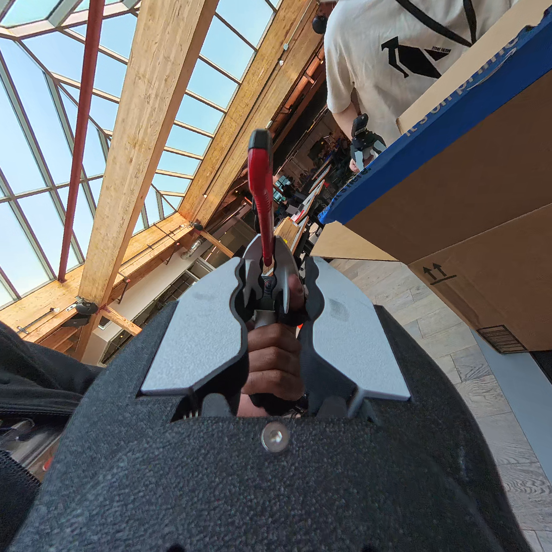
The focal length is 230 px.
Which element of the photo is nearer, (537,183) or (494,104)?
(494,104)

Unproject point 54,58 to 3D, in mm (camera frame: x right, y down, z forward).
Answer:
(-4149, -4079, 4343)

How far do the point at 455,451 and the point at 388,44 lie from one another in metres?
1.186

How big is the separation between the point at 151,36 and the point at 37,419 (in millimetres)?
3547

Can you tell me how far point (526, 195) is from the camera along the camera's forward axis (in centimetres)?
24.3

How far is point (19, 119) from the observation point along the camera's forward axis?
4255mm

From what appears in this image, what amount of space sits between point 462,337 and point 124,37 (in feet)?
24.034

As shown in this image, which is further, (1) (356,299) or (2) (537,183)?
(2) (537,183)

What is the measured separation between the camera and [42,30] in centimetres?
390.5

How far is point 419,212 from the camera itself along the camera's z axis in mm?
287

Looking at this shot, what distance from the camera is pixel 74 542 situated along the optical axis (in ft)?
0.120

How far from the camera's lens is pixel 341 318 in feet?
0.283

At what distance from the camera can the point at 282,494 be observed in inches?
1.65

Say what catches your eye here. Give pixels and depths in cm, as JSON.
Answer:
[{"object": "cardboard box", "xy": [477, 209], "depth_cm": 26.8}, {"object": "timber beam", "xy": [143, 119], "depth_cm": 286.6}, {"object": "white shirt", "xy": [373, 59], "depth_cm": 84.3}]

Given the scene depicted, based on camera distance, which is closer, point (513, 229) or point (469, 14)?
point (513, 229)

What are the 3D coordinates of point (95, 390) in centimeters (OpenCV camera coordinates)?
(-4.8, 3.0, 6.1)

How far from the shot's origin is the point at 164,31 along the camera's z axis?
2339 mm

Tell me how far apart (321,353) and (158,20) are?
359.3cm
